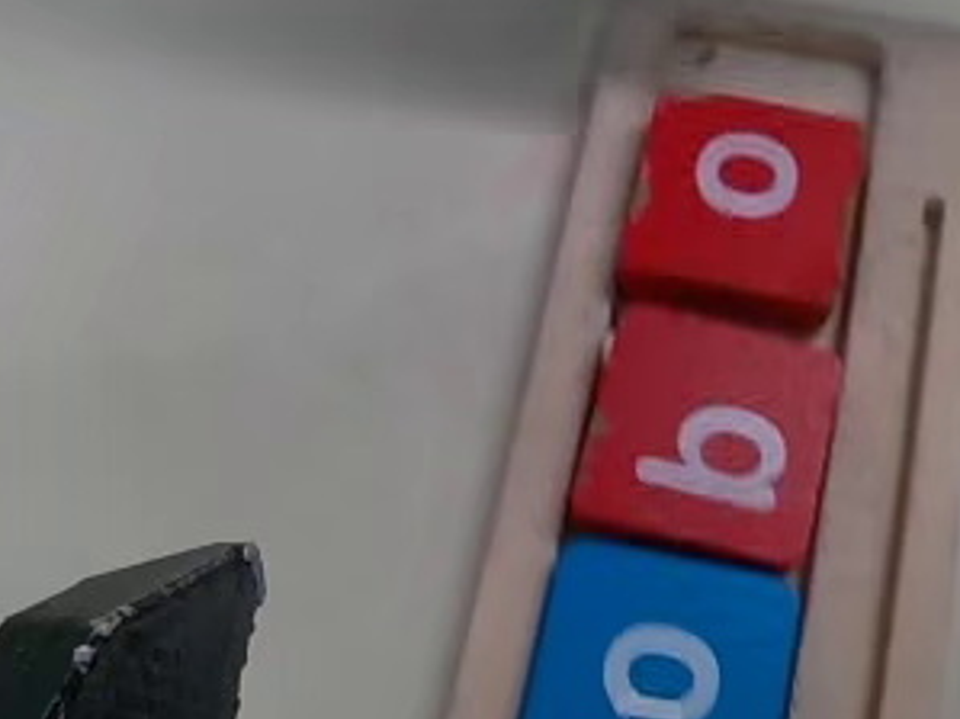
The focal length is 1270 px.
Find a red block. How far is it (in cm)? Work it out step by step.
Pixel: (711, 431)
Endpoints: (596, 411), (825, 462)
Size in pixels = √((825 − 596)² + (462 − 411)²) = 235 px
Real size ≈ 3.0 cm
Distance = focal length × real size / size in pixels = 1270 × 3.0 / 235 = 16.2 cm
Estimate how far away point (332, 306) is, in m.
0.176
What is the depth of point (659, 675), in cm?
15.4
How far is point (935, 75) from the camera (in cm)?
19.0
